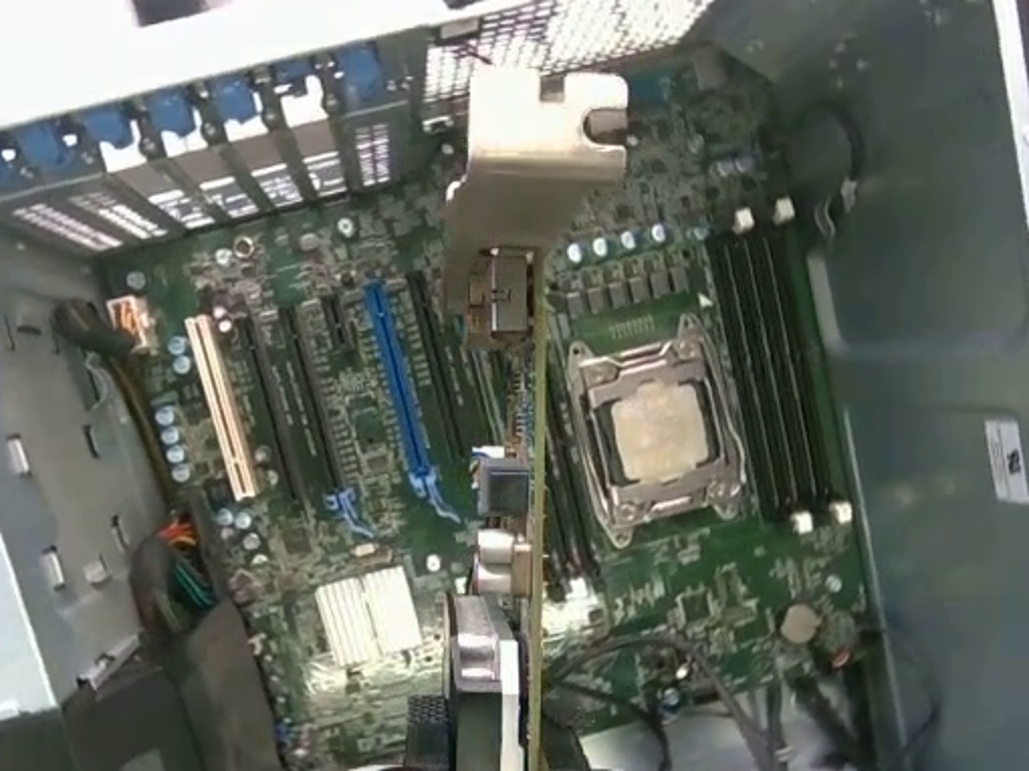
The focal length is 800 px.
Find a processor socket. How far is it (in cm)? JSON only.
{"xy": [662, 455], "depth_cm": 38.4}
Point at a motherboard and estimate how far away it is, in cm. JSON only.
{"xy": [325, 408], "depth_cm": 37.6}
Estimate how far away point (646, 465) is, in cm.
38.4
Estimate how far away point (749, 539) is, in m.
0.397
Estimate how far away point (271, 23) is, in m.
0.217
